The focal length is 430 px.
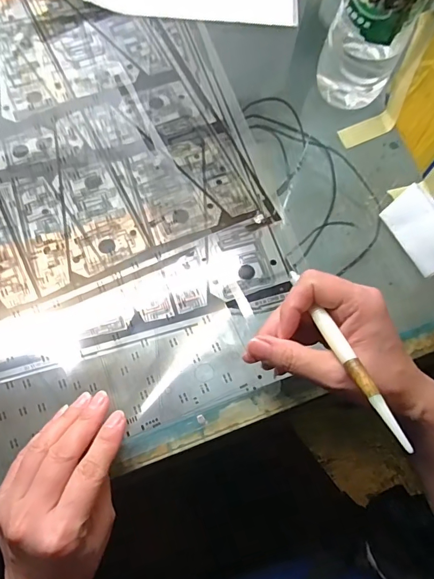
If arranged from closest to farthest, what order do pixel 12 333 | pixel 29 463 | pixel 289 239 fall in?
pixel 29 463 → pixel 12 333 → pixel 289 239

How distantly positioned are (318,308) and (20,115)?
12.54 inches

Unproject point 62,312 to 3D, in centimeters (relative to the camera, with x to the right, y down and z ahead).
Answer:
(-12.0, 2.0, 32.3)

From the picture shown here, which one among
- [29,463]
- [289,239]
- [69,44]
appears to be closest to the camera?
[29,463]

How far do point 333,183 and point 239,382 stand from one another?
1.387ft

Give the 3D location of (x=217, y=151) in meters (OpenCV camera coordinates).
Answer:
(-0.002, -0.116, 0.406)

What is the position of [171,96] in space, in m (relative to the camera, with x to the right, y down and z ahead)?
(-0.044, -0.171, 0.430)

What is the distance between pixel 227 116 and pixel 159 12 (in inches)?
5.78

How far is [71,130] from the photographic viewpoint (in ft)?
1.319

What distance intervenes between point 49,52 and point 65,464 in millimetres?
390

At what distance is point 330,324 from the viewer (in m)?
0.276

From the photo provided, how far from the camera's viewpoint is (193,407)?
10.62 inches

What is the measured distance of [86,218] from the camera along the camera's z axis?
361 millimetres

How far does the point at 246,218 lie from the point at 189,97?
138 mm

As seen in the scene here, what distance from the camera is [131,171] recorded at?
386mm

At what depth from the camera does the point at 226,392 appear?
0.276 m

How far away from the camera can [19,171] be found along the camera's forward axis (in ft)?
1.241

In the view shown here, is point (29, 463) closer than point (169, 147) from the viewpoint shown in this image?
Yes

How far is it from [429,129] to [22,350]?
374 millimetres

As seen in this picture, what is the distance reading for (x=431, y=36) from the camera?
1.255ft

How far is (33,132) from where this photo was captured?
1.304 feet

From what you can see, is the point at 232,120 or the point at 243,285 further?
the point at 232,120

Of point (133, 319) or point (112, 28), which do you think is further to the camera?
point (112, 28)
